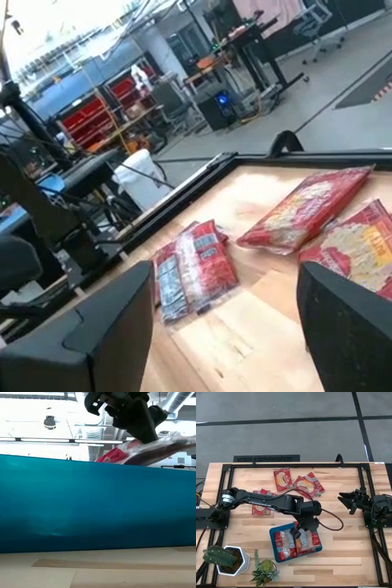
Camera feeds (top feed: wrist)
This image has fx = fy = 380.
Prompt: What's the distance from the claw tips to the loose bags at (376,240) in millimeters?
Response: approximately 270 mm

